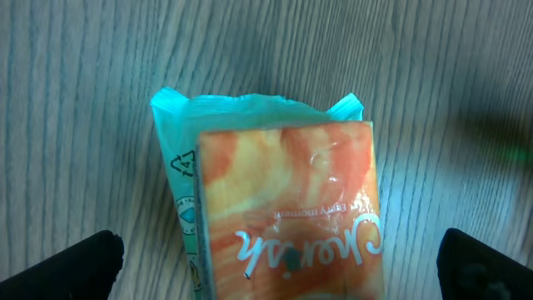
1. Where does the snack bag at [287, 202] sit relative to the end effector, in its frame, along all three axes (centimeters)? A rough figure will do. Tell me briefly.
Approximately 1 cm right, 3 cm up and 1 cm back.
